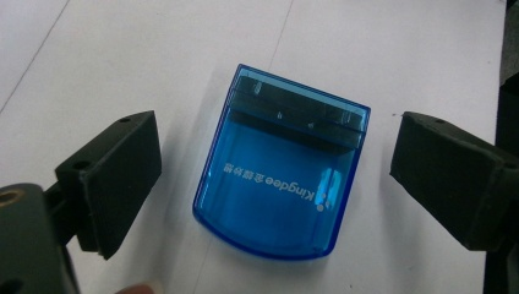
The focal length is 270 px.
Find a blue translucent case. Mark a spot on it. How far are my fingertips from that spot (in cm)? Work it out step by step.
Where the fingertips would meet: at (271, 135), depth ≈ 10.8 cm
Blue translucent case: at (274, 186), depth ≈ 8.7 cm
Ahead = object depth − fingertip depth = 8.7 − 10.8 = -2.1 cm
Right of the fingertips ≈ 0.0 cm
Down from the fingertips ≈ 1.8 cm
Straight-line distance = √(ahead² + right² + down²) = √((-2.1)² + 0.0² + 1.8²) = 2.8 cm
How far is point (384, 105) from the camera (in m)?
0.12
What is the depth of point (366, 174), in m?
0.11
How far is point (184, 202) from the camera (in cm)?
10.2
